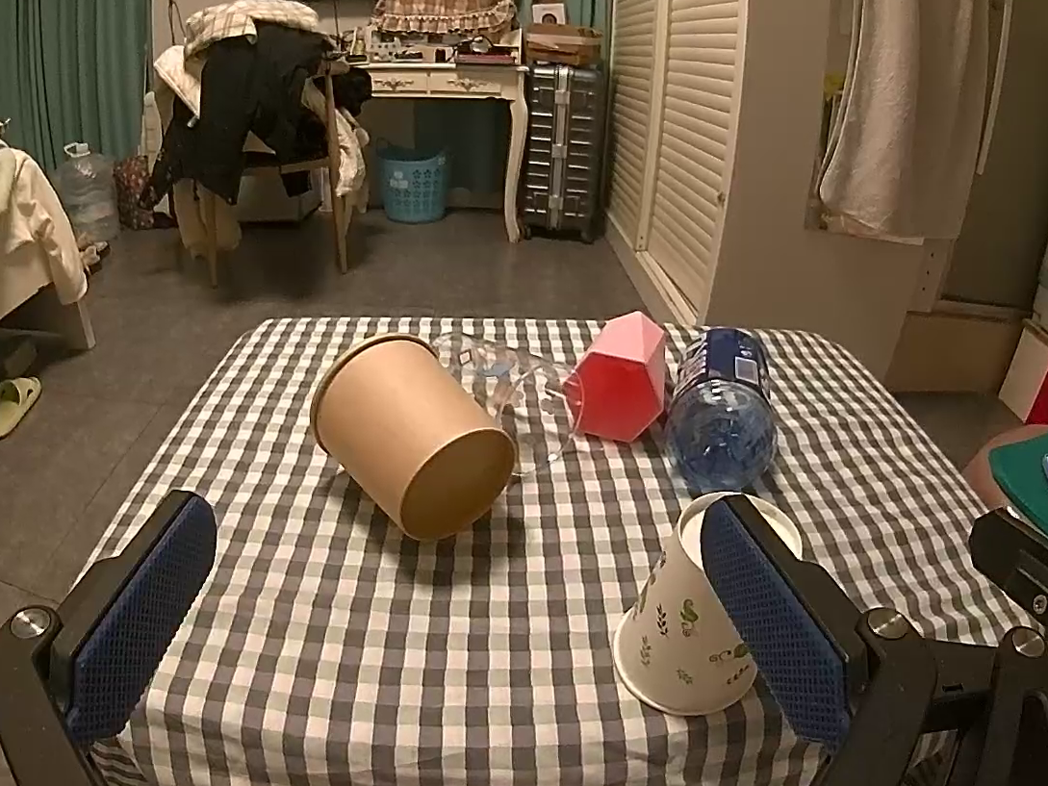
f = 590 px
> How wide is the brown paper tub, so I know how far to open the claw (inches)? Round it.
About 3in.
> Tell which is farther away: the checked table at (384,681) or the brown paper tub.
The brown paper tub.
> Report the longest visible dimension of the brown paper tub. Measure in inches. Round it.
About 5in.
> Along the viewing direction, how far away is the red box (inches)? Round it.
About 15in.
